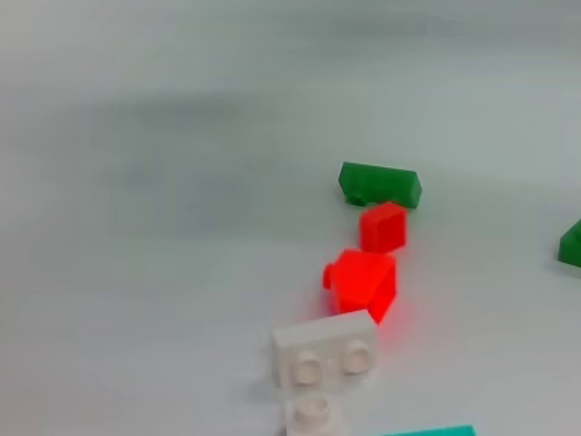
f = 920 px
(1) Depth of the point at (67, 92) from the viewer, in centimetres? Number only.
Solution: 53.2
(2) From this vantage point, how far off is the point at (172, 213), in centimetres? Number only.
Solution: 38.8
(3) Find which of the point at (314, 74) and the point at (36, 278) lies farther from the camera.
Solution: point at (314, 74)
